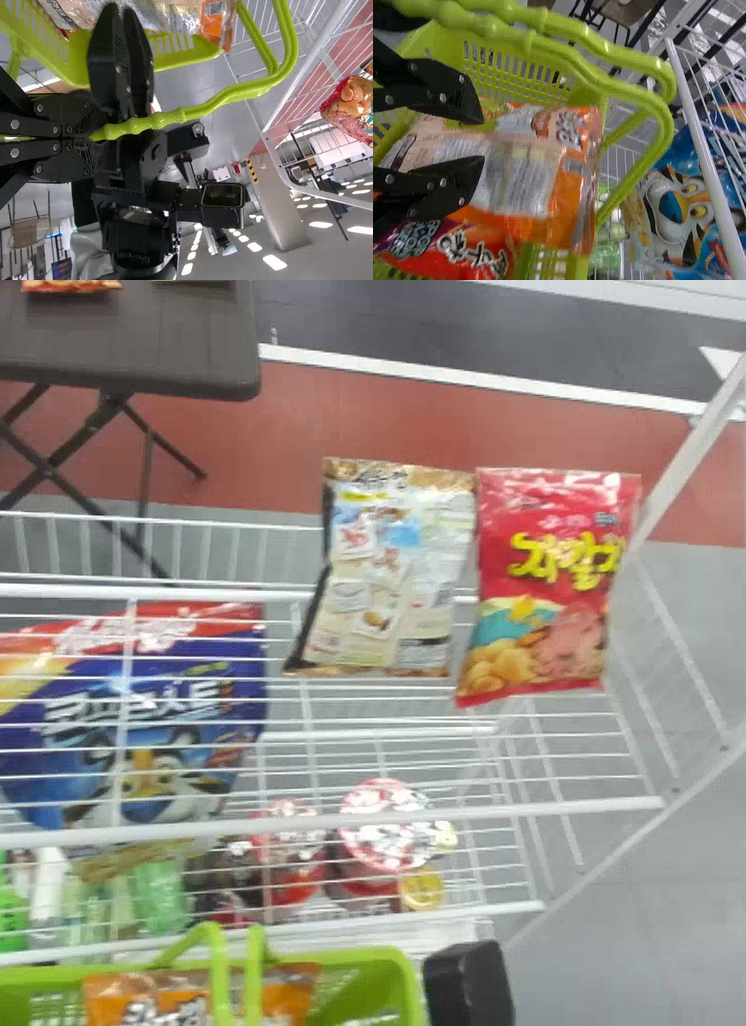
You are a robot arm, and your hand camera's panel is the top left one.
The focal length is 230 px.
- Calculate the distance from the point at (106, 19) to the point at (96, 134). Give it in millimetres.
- 80 millimeters
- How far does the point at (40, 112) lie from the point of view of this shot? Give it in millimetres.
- 122 millimeters
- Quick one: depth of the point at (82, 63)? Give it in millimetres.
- 338 millimeters
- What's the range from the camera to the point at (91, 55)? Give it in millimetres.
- 144 millimeters
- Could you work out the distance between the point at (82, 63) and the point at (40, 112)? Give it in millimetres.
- 249 millimeters
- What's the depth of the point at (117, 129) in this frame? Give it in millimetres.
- 164 millimeters
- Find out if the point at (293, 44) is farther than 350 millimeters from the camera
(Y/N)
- N
